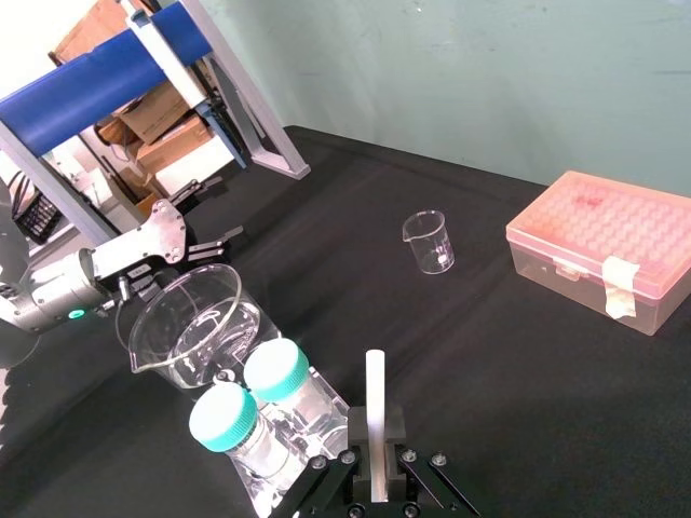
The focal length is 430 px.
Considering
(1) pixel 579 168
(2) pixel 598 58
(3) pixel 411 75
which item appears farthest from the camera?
(3) pixel 411 75

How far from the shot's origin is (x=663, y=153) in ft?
1.988

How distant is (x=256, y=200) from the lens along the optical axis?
0.666 meters

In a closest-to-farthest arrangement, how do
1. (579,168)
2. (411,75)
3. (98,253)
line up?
(98,253), (579,168), (411,75)

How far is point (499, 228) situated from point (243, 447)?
309 millimetres

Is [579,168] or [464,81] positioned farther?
[464,81]

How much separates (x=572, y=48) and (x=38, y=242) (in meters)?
1.272

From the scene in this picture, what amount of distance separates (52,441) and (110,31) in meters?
1.538

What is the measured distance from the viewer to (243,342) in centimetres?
30.2

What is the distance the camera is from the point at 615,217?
11.87 inches

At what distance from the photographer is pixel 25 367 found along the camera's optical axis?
1.914ft

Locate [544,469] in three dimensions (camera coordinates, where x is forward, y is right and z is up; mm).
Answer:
(256, 119, -124)

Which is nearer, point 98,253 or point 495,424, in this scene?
point 495,424

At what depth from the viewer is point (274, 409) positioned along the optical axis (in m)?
0.243

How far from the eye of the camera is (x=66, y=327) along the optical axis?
61.8cm

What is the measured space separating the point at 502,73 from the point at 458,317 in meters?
0.545

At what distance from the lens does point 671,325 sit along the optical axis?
0.287m

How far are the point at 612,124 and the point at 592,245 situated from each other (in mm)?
455

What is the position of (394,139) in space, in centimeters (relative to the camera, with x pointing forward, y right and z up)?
(111.6, 11.8, 33.2)

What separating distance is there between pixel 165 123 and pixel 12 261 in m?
1.535

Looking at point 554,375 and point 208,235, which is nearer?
point 554,375

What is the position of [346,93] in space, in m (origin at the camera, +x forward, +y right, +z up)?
(1.139, -0.010, 0.464)

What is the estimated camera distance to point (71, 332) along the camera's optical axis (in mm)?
600
